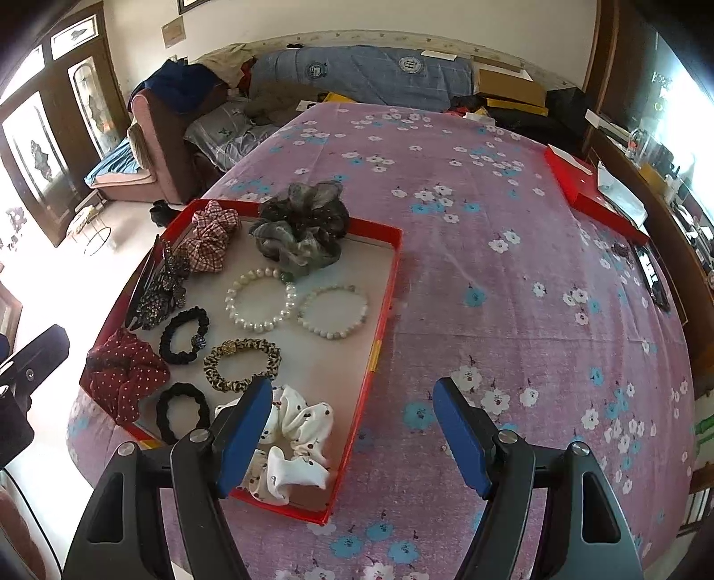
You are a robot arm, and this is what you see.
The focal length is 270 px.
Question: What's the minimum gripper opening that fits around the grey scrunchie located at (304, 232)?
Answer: About 9.2 centimetres

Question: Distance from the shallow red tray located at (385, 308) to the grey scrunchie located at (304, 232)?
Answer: About 9.7 centimetres

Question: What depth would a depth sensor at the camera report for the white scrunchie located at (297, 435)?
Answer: About 16.4 centimetres

